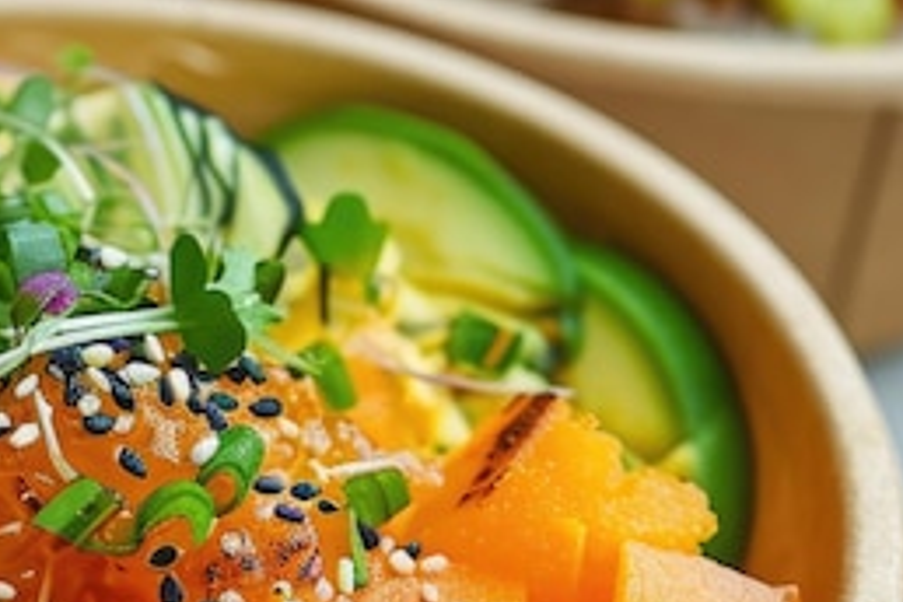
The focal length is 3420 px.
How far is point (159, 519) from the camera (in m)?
0.30
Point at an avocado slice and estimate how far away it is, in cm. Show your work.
Location: (663, 386)
Edge pixels: (579, 243), (743, 551)
Apparent span = sqrt((743 - 579)^2 + (551 - 243)^2) = 349 px
Actual span ≈ 3.5 cm
Distance from the camera = focal length * actual span / apparent span = 3420 * 3.5 / 349 = 34.3 cm
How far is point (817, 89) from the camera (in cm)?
38.9
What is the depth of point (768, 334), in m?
0.34
